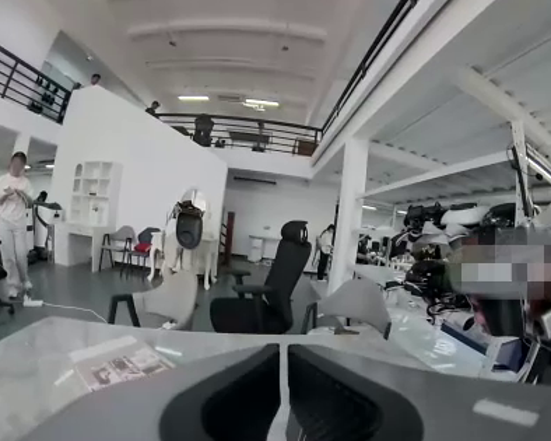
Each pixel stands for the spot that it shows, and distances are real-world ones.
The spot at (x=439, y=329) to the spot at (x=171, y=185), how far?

4.33 metres

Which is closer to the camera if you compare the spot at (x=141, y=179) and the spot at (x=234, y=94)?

the spot at (x=141, y=179)

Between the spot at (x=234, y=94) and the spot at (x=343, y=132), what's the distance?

6.46 metres

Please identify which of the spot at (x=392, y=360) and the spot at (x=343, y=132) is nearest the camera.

the spot at (x=392, y=360)

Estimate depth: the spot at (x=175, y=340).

0.52 metres

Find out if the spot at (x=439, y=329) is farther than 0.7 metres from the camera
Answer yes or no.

yes

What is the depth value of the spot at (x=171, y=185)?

3.58 metres

